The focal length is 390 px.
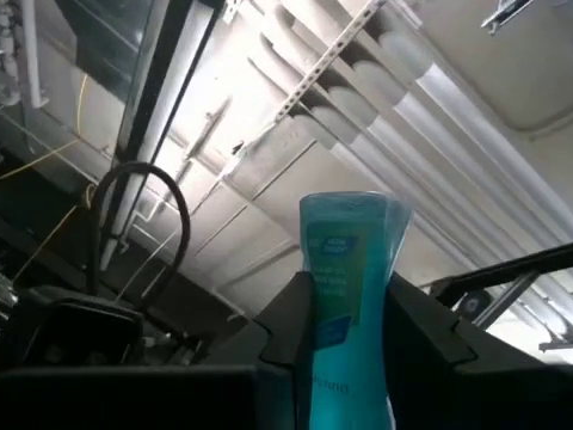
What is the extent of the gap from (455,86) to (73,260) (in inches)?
169.47

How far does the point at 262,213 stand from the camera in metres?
3.456

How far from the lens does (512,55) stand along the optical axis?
5.498 ft

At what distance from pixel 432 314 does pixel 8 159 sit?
5302mm

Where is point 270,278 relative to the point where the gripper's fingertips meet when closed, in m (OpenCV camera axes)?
(-0.189, 0.688, 4.199)

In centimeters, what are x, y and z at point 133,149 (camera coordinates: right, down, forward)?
(-77.9, -33.2, 202.7)

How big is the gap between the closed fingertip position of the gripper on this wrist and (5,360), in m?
0.155

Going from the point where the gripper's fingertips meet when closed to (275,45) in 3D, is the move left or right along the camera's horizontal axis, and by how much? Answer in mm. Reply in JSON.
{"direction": "left", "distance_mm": 63}

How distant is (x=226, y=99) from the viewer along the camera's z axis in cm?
263.6

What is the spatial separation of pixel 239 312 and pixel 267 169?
9.552 ft

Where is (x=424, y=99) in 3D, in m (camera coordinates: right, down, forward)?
(0.539, -0.449, 1.478)

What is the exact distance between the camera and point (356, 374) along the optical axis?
0.088 meters

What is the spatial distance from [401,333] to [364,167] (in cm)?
181.7

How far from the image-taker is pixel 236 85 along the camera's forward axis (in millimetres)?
2498

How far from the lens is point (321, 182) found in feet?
9.304

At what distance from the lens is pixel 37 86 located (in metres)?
3.210

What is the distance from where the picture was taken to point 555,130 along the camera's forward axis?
6.010 ft

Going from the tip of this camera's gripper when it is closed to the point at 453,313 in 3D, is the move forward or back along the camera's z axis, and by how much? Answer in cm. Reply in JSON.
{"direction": "back", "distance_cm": 3.4}

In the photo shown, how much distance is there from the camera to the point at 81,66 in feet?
7.093

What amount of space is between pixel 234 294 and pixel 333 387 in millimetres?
5056

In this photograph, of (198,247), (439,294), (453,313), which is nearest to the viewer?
(453,313)

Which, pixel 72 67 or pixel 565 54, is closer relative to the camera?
pixel 565 54

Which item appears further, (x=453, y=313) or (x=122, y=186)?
(x=122, y=186)

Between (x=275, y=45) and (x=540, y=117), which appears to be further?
(x=540, y=117)

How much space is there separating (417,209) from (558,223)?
24.06 inches

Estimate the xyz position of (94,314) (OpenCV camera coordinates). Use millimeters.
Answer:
(-88, 46, 183)

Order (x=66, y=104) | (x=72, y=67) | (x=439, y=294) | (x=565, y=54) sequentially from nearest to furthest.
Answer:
(x=439, y=294) → (x=565, y=54) → (x=72, y=67) → (x=66, y=104)
